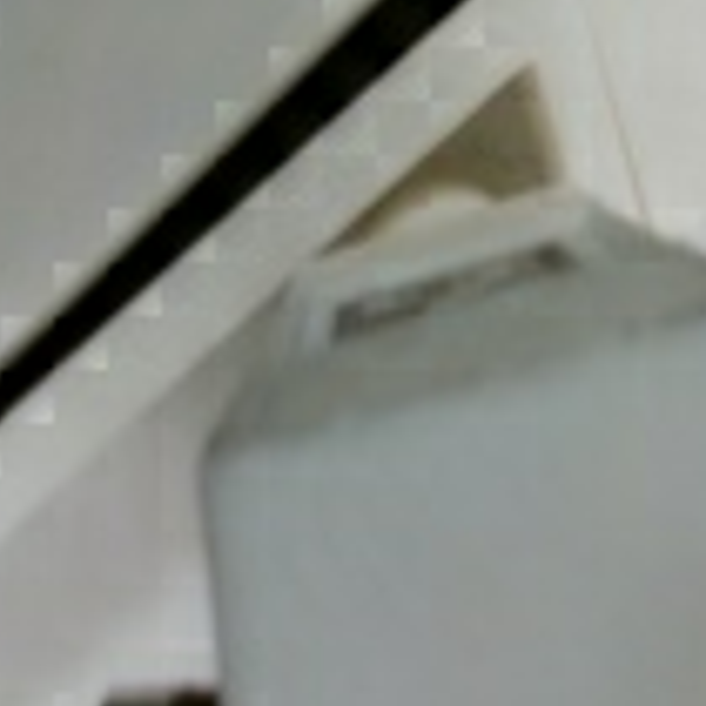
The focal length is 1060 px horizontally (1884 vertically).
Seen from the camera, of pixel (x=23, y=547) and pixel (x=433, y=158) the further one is pixel (x=23, y=547).
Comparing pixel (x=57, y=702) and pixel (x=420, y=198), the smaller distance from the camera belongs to pixel (x=420, y=198).
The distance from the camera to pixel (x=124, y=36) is 12 centimetres.
